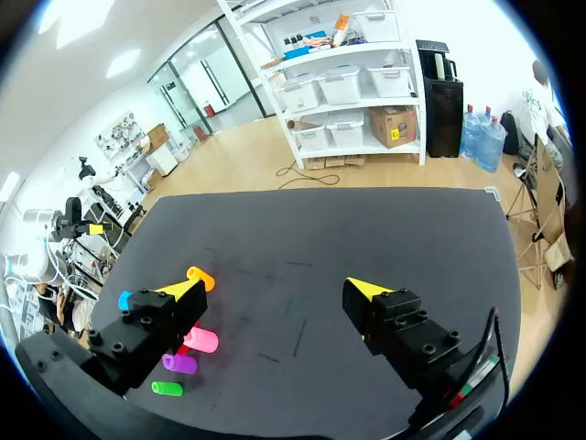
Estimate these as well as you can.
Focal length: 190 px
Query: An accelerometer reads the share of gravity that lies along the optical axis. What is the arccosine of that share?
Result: Around 44°
